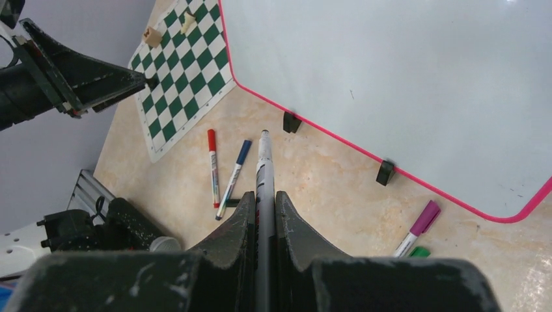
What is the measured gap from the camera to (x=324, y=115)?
13.85 inches

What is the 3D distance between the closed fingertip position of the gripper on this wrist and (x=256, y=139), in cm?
31.5

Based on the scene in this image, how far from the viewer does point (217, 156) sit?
499mm

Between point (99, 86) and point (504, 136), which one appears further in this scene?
point (99, 86)

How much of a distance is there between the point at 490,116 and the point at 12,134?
0.867m

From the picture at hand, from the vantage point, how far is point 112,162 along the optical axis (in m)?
0.693

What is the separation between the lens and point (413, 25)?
222 millimetres

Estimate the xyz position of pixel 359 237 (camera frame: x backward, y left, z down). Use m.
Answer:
(-0.346, -0.103, 0.098)

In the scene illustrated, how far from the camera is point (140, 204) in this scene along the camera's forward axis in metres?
0.601

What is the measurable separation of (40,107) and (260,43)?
0.901ft

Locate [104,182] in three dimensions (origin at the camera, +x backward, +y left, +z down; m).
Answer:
(-0.698, 0.429, 0.061)

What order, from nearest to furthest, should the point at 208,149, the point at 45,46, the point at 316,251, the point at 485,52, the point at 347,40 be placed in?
the point at 316,251, the point at 485,52, the point at 347,40, the point at 45,46, the point at 208,149

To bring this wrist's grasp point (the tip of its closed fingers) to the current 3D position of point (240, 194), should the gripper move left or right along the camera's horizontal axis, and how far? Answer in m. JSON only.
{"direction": "left", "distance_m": 0.054}

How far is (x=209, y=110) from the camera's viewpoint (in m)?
0.530

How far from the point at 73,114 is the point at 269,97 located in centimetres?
25.3

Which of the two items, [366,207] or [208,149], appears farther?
[208,149]

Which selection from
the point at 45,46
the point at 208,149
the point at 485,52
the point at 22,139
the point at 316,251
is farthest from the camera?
the point at 22,139

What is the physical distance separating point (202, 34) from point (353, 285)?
0.634m

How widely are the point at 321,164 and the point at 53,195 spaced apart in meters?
0.744

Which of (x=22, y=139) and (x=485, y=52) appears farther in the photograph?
(x=22, y=139)

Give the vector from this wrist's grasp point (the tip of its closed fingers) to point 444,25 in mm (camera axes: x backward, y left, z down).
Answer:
(-57, -129, -119)

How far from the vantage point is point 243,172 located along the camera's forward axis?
462mm

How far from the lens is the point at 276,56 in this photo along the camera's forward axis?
1.197ft

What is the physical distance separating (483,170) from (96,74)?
418 millimetres

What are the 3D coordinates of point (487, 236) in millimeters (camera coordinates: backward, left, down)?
(-279, -212, 79)

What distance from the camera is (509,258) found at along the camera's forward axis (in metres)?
0.267

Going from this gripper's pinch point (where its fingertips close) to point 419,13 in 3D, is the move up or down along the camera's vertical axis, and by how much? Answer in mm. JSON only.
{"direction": "up", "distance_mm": 132}
